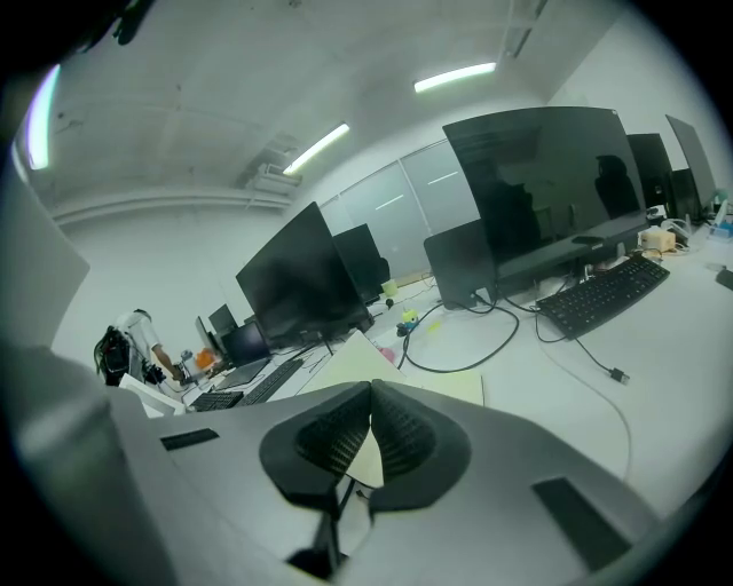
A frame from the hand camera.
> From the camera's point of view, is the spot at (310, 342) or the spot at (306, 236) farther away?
The spot at (310, 342)
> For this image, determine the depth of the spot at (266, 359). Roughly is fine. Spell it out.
Eight hundred forty millimetres
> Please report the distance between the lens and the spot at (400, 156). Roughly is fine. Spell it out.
Two thousand five hundred nineteen millimetres
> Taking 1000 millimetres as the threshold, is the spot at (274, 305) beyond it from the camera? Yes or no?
No
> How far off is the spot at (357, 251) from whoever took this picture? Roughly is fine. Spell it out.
One thousand thirty-four millimetres
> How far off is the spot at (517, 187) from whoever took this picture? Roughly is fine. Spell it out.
Two hundred sixty-nine millimetres
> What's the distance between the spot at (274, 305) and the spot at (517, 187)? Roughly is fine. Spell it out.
Eight hundred seventy-seven millimetres
